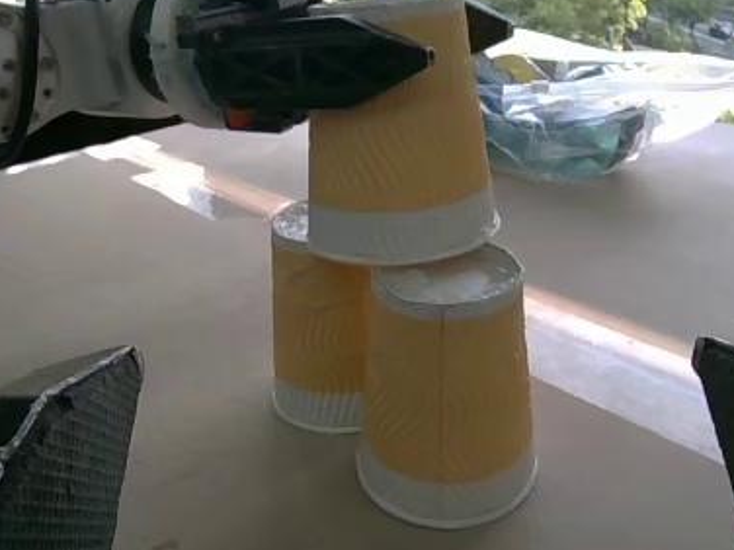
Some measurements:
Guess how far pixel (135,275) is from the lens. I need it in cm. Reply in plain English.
The picture puts pixel (135,275) at a depth of 49.2 cm.

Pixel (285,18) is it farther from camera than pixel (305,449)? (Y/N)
N

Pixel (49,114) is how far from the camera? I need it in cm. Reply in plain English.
By my estimate, pixel (49,114) is 32.7 cm from the camera.

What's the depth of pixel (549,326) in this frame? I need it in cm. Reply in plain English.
The z-distance from the camera to pixel (549,326) is 38.8 cm.

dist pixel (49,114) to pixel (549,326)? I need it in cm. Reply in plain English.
Measured point to point, pixel (49,114) and pixel (549,326) are 25.2 cm apart.

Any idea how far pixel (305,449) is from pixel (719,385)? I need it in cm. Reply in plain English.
The distance of pixel (305,449) from pixel (719,385) is about 24.5 cm.

